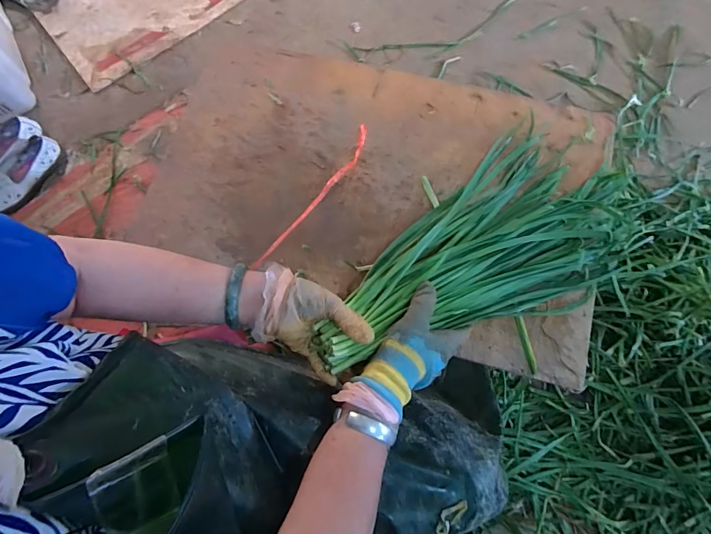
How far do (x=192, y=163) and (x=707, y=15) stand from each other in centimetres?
133.8

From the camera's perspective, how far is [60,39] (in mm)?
1087

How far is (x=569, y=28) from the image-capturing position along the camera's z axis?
3.401 ft

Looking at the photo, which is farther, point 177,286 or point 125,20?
point 125,20

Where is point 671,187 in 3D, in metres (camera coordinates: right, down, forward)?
(0.717, -0.181, 0.900)

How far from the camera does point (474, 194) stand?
53.5cm

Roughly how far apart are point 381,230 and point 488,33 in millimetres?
781

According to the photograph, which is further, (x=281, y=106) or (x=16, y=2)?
(x=16, y=2)

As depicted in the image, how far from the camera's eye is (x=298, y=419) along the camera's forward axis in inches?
15.06

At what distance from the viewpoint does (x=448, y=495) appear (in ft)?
1.21

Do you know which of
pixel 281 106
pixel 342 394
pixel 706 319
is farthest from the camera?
pixel 706 319

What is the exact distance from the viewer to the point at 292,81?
2.022 feet

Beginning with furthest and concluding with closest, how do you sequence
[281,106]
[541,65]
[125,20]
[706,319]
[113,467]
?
[125,20]
[541,65]
[706,319]
[281,106]
[113,467]

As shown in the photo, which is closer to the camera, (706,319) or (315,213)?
(315,213)

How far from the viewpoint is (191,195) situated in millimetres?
570

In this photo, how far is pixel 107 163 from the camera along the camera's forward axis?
96.0 centimetres

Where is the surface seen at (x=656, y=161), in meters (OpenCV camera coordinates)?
(0.706, -0.248, 0.928)

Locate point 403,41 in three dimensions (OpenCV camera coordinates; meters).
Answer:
(0.129, -0.602, 1.058)

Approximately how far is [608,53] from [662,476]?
0.97 metres

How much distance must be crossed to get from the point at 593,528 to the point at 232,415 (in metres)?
0.74

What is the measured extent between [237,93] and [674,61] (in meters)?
1.09

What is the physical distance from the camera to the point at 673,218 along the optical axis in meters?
0.85

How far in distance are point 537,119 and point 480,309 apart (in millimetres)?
309
